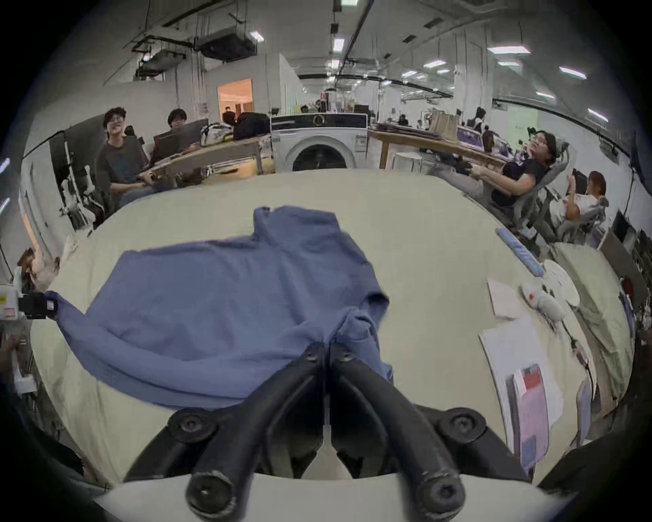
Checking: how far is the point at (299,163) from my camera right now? 113 cm.
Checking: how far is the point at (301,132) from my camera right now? 97 cm.
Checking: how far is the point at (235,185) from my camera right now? 75 cm.
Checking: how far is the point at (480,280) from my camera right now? 30 cm.
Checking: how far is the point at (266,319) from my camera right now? 25 cm.
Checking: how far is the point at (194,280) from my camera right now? 30 cm.
